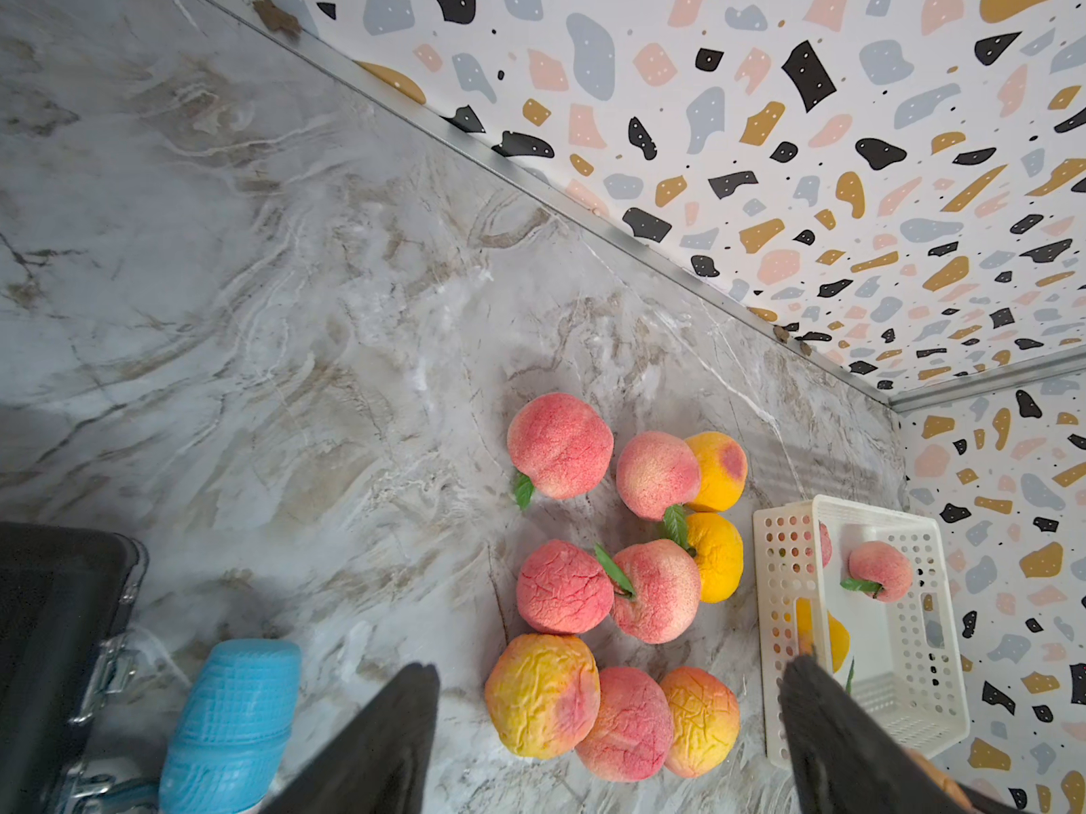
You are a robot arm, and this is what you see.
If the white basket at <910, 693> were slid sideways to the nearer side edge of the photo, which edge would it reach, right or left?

Right

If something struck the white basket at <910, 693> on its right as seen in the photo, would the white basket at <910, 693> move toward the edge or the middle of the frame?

The middle

